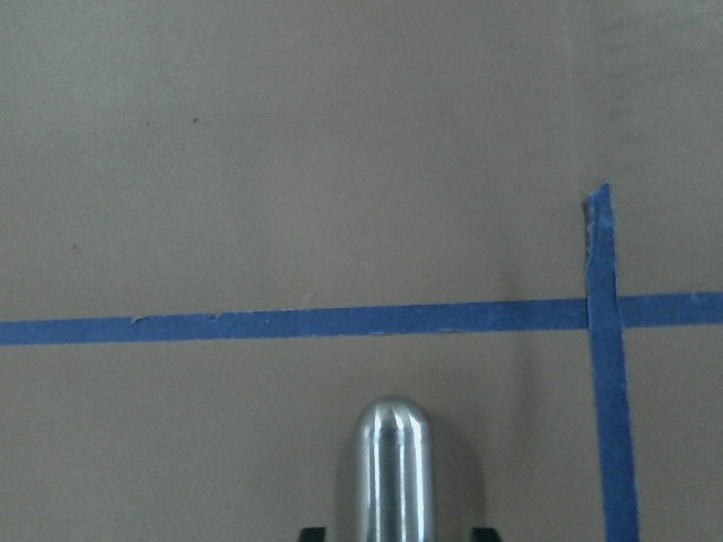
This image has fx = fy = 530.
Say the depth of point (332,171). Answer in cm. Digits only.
19.3
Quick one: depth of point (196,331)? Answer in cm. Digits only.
19.7
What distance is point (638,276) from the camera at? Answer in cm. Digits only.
16.6
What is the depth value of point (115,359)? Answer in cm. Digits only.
20.2
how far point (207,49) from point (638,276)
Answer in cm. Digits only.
18.1
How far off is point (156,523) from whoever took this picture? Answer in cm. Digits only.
19.0
